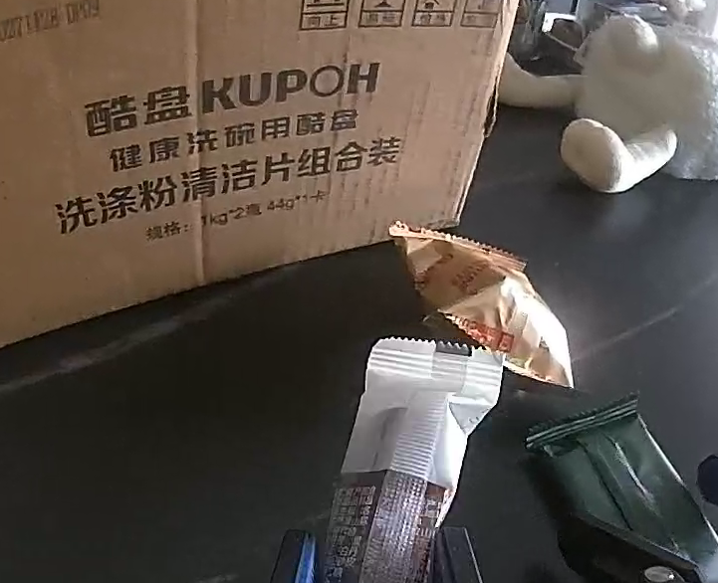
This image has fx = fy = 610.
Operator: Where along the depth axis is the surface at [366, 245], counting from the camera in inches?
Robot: 11.1 inches.
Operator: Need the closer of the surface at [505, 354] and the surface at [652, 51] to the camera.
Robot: The surface at [505, 354].
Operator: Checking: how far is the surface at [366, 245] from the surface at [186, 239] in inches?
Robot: 3.5 inches.
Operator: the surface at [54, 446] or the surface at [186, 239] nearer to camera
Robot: The surface at [54, 446].
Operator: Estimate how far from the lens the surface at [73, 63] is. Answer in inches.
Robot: 6.3 inches.
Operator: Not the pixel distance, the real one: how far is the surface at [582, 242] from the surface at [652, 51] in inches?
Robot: 6.5 inches.
